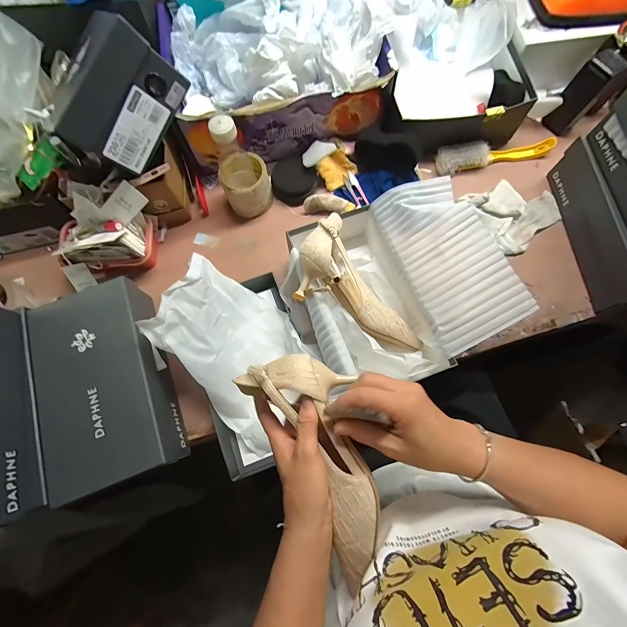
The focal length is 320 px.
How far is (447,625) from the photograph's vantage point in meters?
0.21

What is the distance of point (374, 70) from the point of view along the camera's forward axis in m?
0.53

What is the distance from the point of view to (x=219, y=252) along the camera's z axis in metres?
0.61

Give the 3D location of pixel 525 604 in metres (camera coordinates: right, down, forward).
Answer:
(0.138, 0.189, 0.206)

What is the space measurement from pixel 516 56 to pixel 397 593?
848 mm

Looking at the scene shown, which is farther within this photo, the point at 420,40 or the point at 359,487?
the point at 420,40

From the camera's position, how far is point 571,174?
22.52 inches

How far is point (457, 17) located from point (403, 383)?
0.81 m

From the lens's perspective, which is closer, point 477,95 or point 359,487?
point 359,487

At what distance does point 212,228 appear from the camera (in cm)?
64.7

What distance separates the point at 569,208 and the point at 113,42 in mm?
747

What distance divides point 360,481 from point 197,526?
1172mm

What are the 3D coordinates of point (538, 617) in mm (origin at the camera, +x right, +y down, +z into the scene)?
(140, 189, 198)

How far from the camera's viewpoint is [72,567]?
2.849 feet

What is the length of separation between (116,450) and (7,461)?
0.13 metres

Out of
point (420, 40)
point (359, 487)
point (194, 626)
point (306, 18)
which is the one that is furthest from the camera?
point (194, 626)

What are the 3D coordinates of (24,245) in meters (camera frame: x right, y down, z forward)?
(-0.582, -0.137, 0.640)

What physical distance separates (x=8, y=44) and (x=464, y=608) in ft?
3.01

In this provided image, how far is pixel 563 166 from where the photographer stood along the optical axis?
1.925 ft

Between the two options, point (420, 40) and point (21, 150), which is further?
point (420, 40)

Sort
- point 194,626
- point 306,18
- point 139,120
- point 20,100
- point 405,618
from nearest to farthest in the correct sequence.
point 405,618 < point 139,120 < point 20,100 < point 306,18 < point 194,626

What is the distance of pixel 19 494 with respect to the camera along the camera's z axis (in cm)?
41.3

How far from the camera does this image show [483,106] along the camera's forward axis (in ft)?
2.11
